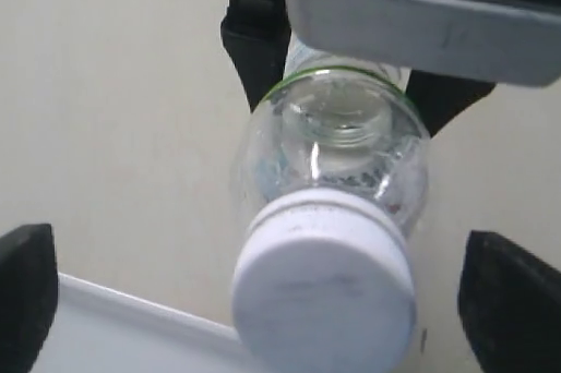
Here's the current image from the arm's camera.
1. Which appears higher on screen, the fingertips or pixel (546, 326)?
the fingertips
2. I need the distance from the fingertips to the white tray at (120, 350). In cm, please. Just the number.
27.7
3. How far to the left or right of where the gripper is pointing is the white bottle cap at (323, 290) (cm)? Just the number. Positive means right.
+1.0
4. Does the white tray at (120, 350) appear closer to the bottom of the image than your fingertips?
yes
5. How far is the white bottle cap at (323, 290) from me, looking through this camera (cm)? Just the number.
9.9
